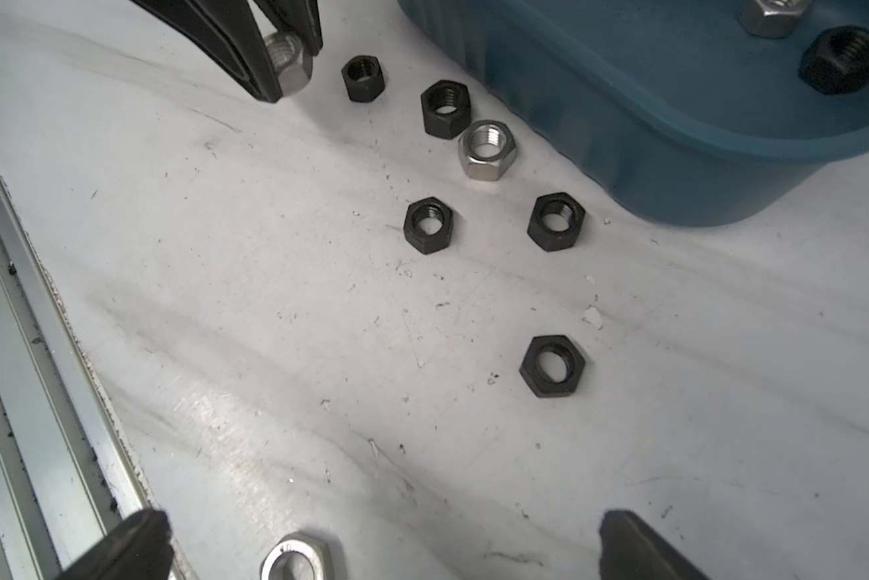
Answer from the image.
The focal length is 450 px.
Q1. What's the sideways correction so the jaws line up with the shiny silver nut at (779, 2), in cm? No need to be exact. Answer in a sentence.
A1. To line the gripper up with the shiny silver nut at (779, 2), it needs to move 18 centimeters to the right.

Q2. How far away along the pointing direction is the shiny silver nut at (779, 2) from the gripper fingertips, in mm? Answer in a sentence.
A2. The approach depth from the fingertips to the shiny silver nut at (779, 2) is about 182 millimeters.

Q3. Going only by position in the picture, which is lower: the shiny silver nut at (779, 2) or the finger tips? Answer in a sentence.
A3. In the picture, the finger tips appear lower than the shiny silver nut at (779, 2).

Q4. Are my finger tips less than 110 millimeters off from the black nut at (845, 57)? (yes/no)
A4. no

